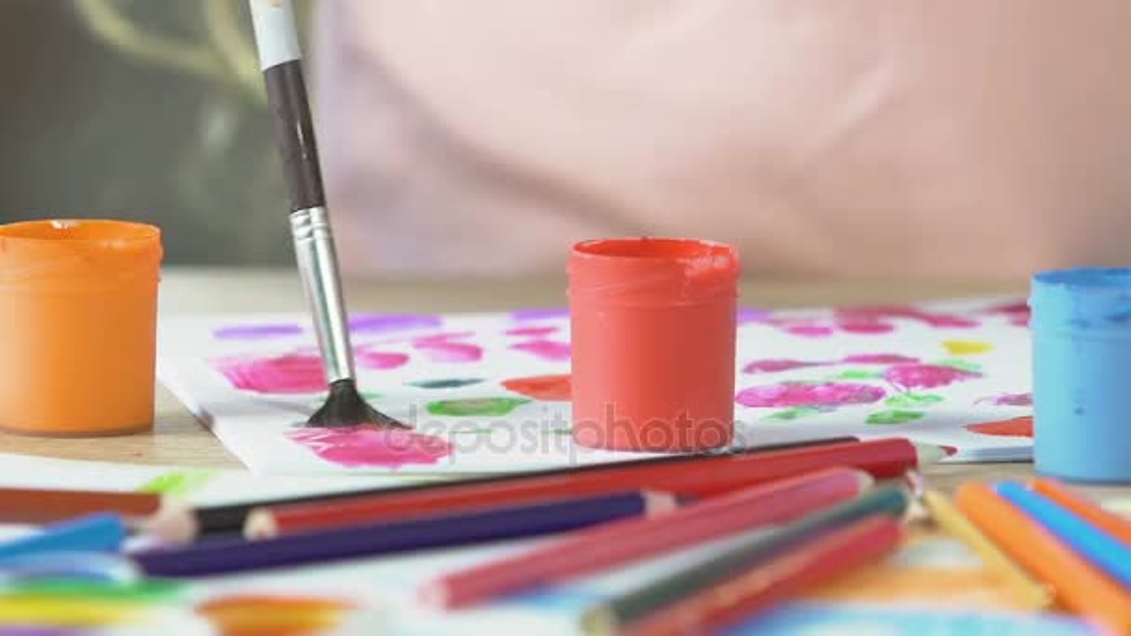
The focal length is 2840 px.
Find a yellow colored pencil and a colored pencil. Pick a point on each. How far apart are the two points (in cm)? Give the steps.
Yellow colored pencil: at (986, 551), depth ~ 47.2 cm
Colored pencil: at (598, 484), depth ~ 49.3 cm
Difference in the image plane ~ 6.5 cm
Depth difference = 49.3 - 47.2 = 2.1 cm
Straight-line distance = sqrt(difference in the image plane**2 + depth difference**2) = sqrt(6.5**2 + 2.1**2) = 6.8 cm
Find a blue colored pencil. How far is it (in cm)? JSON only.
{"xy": [399, 534], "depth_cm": 47.2}
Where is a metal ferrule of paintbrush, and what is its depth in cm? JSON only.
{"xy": [322, 289], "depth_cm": 57.7}
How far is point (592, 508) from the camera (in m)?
0.48
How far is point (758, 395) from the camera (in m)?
0.61
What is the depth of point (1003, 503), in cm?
48.6
